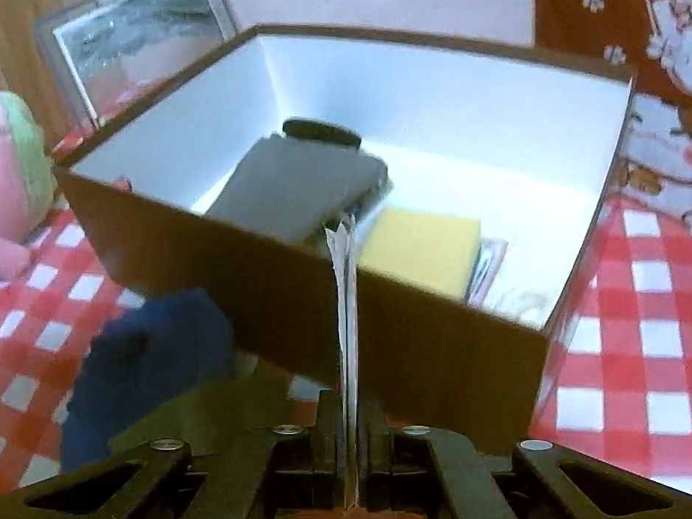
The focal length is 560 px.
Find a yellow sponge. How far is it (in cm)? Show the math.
Position in the image: (423, 250)
Endpoints: (370, 230), (475, 262)
Size in the image = √((475 − 370)² + (262 − 230)²) = 110 px
Actual size ≈ 7.3 cm
Distance = focal length × actual size / size in the image = 560 × 7.3 / 110 = 37.2 cm
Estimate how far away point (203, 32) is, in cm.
58.6
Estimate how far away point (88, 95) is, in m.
0.539
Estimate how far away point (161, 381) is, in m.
0.314
